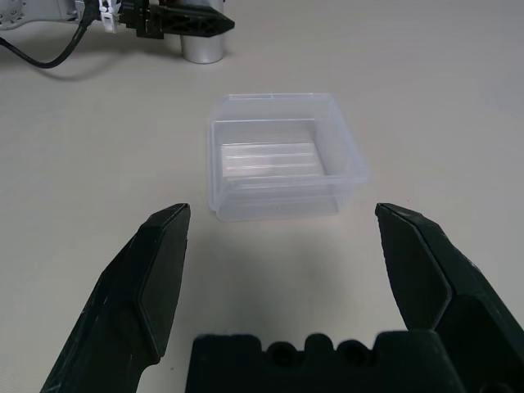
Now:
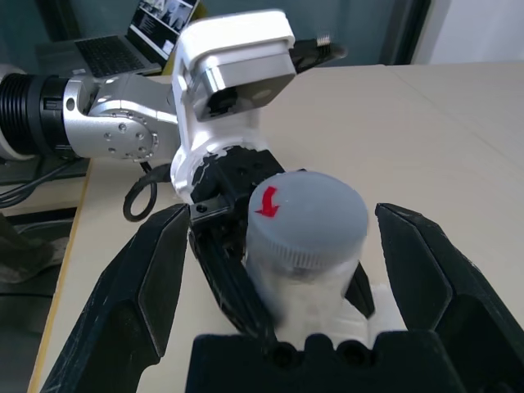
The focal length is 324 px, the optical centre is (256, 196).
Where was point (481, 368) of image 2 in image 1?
on the gripper
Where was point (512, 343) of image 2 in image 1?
on the gripper
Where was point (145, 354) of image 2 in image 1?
on the gripper
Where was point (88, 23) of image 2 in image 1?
out of view
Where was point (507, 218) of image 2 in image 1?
[404, 54]
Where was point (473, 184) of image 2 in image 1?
[373, 34]
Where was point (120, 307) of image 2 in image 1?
on the gripper
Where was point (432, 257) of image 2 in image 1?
on the gripper
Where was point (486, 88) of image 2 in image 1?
out of view
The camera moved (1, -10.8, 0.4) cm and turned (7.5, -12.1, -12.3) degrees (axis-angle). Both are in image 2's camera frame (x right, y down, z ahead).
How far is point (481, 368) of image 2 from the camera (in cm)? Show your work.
Match in image 1: it moves with the camera, so can't triangulate
Depth by eye: about 7.0 cm
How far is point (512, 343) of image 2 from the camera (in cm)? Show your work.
Match in image 1: it moves with the camera, so can't triangulate
Depth by eye: about 6.3 cm
